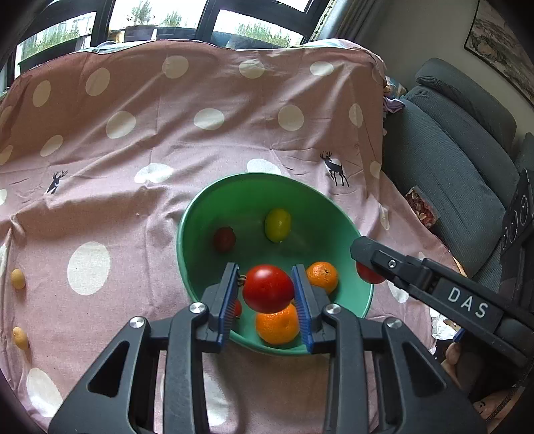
[request] To bring the camera into contact with one of the red tomato @ column 268, row 288 or the yellow-green fruit @ column 278, row 225, which needs more travel?
[A] the red tomato [B] the yellow-green fruit
[reply] [B]
[request] Judging sizes from this photo as if everything were the same distance away, would you overestimate or underestimate the size of the red tomato @ column 268, row 288 relative to the yellow-green fruit @ column 278, row 225?
[A] underestimate [B] overestimate
[reply] [B]
